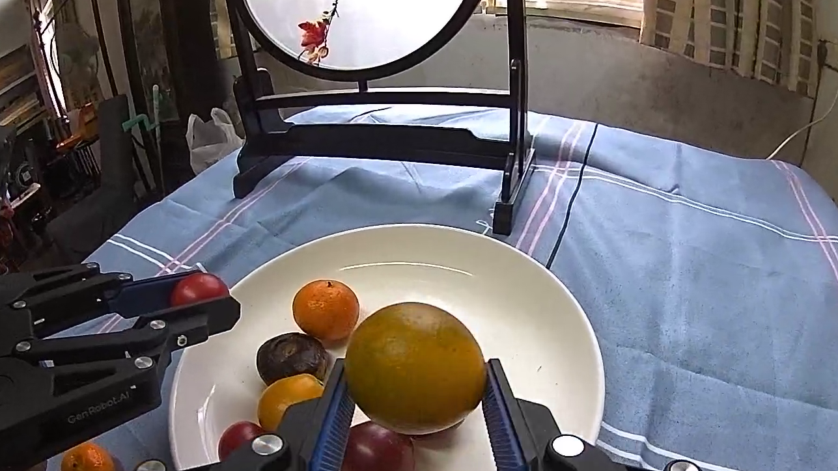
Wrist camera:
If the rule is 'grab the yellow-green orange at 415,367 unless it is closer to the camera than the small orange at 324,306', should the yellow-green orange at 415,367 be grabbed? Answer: no
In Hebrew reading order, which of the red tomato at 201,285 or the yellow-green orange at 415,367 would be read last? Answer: the red tomato
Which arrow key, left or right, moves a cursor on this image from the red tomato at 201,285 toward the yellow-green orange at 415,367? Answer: right
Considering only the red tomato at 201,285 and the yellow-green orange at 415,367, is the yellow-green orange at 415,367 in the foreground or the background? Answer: the foreground
